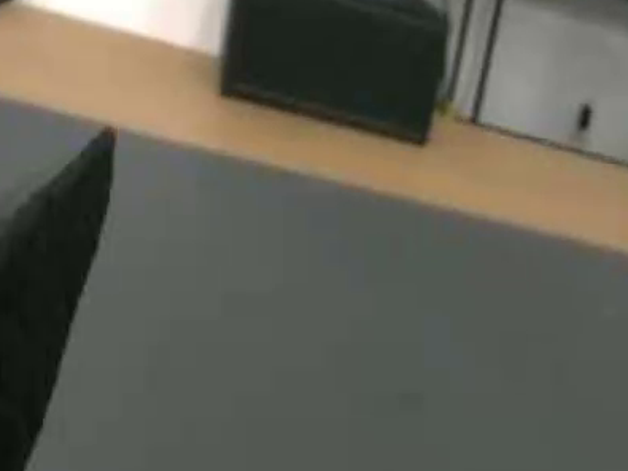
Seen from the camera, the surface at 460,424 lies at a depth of 39 cm.
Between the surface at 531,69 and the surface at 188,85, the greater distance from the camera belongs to the surface at 531,69.
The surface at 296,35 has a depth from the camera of 69 cm.
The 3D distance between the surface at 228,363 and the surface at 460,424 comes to 12 cm.
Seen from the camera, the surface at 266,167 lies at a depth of 59 cm.
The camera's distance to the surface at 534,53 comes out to 312 cm.
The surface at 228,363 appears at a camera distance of 38 cm.
